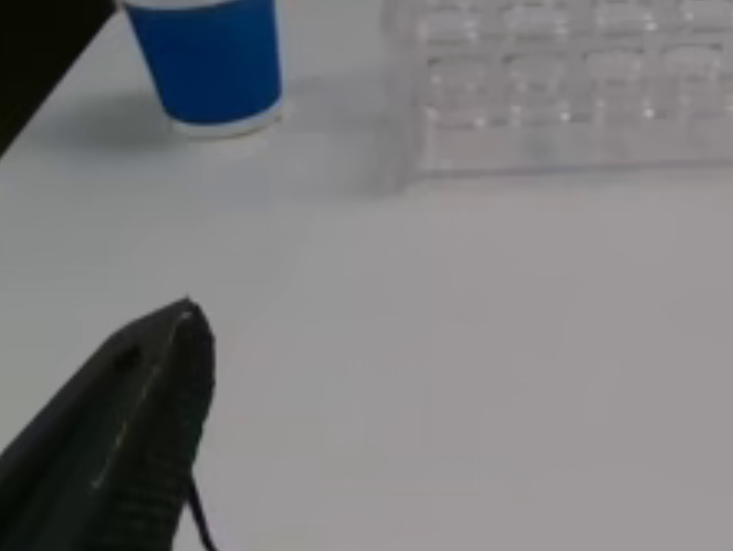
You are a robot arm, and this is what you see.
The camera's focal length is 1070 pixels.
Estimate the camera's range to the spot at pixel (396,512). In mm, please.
330 millimetres.
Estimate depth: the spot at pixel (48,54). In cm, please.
273.3 centimetres.
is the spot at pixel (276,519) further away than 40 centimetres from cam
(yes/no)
No.
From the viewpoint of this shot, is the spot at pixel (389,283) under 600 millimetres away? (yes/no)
Yes.
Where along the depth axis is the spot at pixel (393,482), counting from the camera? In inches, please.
13.4 inches.
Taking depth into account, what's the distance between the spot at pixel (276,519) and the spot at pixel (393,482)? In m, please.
0.038 metres.
